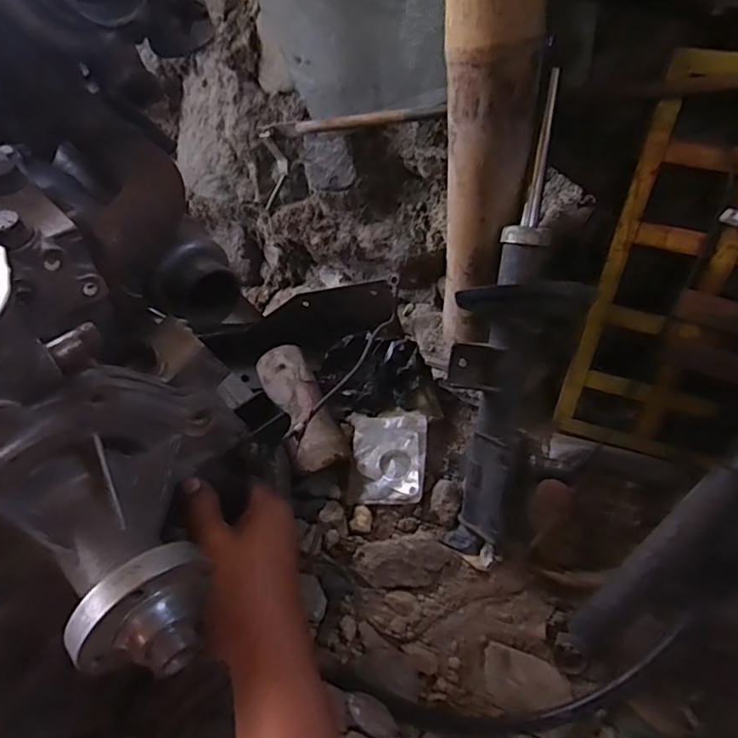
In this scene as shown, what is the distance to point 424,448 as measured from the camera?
2.638 feet

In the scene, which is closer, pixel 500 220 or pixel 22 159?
pixel 22 159

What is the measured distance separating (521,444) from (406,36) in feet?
1.691

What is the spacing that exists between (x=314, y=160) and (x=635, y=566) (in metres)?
0.713

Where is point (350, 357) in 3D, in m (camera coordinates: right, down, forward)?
(-0.031, -0.019, 0.914)

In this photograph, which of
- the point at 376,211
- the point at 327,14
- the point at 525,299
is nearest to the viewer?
the point at 525,299

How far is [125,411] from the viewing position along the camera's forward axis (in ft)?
0.977

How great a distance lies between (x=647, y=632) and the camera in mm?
579

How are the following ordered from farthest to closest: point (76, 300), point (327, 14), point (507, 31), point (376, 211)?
point (376, 211) → point (327, 14) → point (507, 31) → point (76, 300)

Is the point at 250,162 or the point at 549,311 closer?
the point at 549,311

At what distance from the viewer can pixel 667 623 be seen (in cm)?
56.8

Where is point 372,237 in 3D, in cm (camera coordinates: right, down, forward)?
(0.5, -21.5, 91.4)

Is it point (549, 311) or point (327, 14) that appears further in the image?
point (327, 14)

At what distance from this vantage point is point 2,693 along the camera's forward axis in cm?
32.0

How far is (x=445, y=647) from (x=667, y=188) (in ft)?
2.088

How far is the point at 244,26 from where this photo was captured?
83.6 cm

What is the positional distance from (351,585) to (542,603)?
23.0 centimetres

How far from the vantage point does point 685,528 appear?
0.569m

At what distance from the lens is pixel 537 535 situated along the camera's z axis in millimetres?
689

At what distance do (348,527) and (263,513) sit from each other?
1.456 feet

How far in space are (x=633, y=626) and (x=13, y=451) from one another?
0.603 metres

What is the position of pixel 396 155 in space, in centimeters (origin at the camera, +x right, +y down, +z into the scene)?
(4.1, -32.3, 84.8)

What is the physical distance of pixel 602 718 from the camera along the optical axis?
1.863 feet
